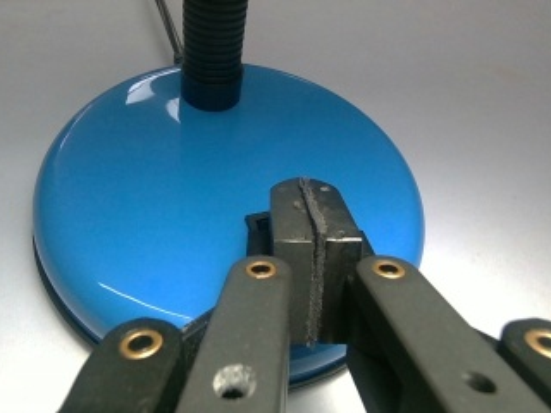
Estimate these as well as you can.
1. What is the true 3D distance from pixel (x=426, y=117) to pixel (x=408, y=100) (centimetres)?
Around 1.6 centimetres, point to point.
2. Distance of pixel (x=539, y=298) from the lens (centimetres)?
Roughly 14.9 centimetres from the viewpoint.
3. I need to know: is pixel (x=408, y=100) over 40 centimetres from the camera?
No.
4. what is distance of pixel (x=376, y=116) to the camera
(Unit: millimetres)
The depth is 208 millimetres.
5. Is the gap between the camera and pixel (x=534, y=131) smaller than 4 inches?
No.
